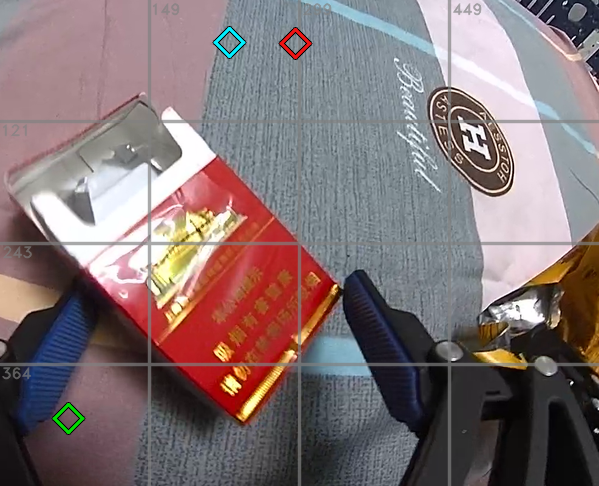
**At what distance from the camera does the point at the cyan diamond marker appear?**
Somewhere near 16.7cm.

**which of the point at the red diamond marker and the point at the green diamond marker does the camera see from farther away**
The point at the red diamond marker is more distant.

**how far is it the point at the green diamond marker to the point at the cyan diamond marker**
My estimate is 18.2cm.

